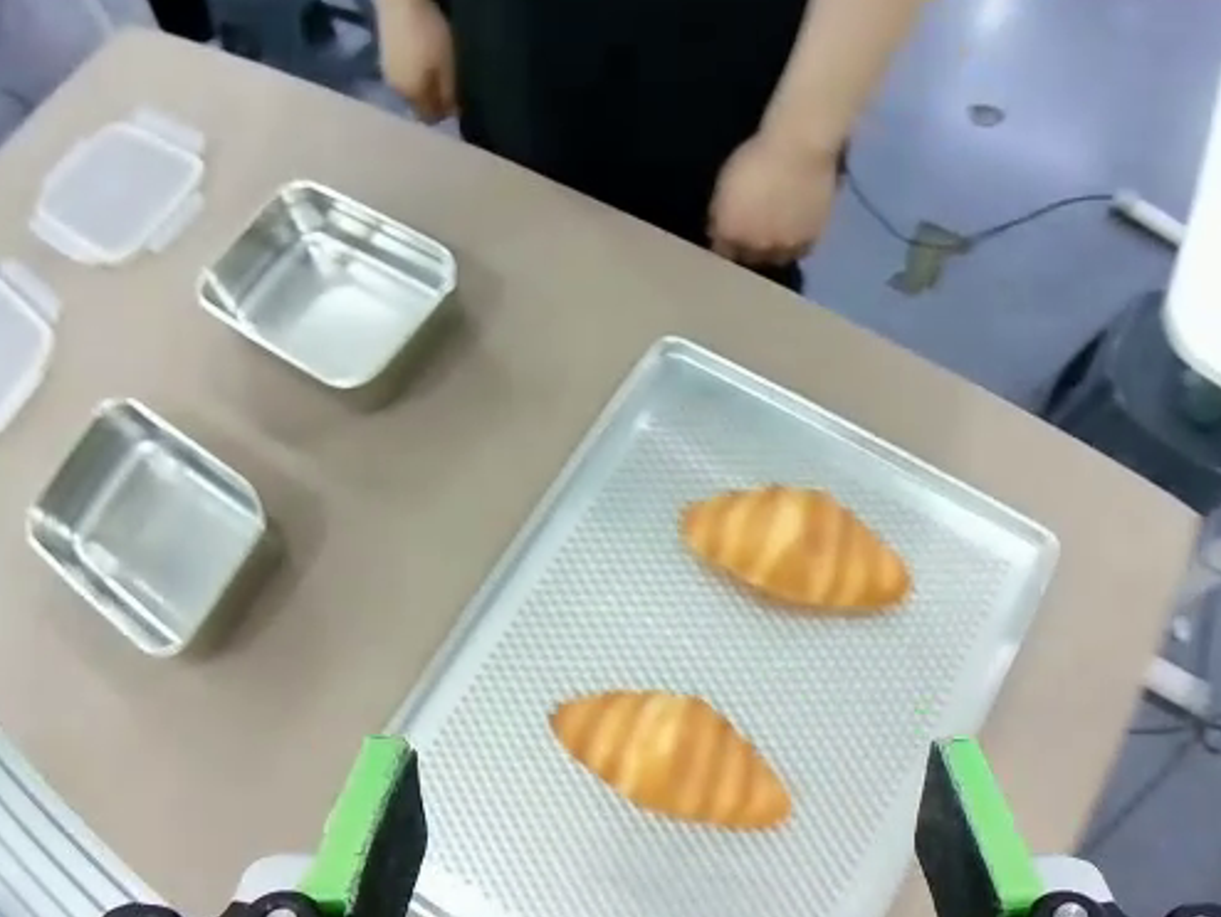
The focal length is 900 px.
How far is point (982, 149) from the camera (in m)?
1.856
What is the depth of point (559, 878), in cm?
49.2
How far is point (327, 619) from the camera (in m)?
0.549
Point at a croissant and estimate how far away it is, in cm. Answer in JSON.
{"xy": [663, 750], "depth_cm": 47.4}
